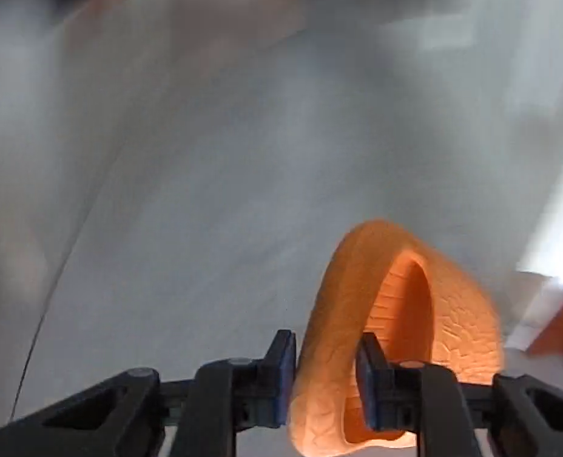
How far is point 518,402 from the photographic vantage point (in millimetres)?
71

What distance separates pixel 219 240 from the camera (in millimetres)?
502

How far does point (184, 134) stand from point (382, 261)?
57.8cm

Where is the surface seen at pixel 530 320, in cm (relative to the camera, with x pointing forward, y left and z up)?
(39.0, -23.8, -8.9)

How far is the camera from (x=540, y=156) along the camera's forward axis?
0.317 metres

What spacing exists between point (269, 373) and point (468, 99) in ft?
1.492

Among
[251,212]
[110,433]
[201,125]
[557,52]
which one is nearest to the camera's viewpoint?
[110,433]

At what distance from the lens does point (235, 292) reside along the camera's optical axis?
0.446 metres

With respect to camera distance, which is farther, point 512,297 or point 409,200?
point 409,200

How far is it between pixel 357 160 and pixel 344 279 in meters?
0.524

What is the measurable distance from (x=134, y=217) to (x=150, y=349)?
19.0 cm

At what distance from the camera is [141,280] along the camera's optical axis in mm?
451

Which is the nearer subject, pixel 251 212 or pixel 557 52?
pixel 557 52

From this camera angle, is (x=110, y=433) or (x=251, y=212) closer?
(x=110, y=433)

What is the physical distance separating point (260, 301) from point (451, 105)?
0.320m

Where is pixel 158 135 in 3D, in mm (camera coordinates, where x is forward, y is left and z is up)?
(660, 186, 138)

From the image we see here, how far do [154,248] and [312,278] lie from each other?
0.174 meters

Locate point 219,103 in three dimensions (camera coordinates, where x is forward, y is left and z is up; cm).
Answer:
(75.0, 10.6, 21.0)

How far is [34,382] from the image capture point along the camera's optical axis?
354 mm

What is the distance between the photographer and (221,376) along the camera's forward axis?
89mm

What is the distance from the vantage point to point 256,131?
682mm

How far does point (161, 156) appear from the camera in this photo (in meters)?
0.619

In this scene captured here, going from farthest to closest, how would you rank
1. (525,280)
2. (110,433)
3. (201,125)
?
(201,125)
(525,280)
(110,433)
